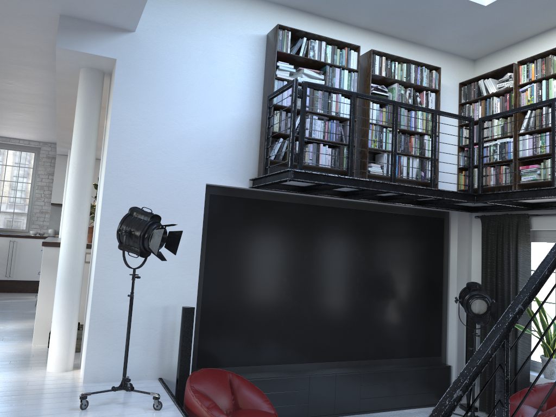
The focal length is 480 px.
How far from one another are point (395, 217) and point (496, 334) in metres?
4.60

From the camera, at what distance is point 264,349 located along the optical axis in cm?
513

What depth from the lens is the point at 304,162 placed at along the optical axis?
4.33 metres

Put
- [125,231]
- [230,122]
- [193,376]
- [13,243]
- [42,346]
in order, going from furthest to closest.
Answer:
[13,243]
[42,346]
[230,122]
[193,376]
[125,231]

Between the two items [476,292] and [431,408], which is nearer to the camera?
[476,292]

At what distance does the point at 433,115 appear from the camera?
5022mm

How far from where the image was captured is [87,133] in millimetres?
4839

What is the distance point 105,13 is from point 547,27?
4.82 meters

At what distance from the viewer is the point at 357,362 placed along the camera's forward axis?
5.58m

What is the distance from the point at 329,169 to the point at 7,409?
355cm

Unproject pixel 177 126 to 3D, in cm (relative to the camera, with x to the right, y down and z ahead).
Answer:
(-101, -62, 481)

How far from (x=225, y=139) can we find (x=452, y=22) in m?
2.98

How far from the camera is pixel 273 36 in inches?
201

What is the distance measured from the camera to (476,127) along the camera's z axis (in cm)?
612

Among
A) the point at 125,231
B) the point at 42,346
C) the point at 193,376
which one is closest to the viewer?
the point at 125,231

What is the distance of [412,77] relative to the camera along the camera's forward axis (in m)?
5.78

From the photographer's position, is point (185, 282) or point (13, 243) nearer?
point (185, 282)

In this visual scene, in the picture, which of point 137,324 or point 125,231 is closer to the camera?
point 125,231

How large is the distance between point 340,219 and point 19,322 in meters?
4.84

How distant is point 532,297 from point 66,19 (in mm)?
4464

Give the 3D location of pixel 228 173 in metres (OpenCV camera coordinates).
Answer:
(-0.51, -0.16, 4.99)

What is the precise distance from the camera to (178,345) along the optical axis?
15.2 ft

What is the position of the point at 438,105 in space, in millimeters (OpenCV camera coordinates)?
(1968, -1025, 5902)
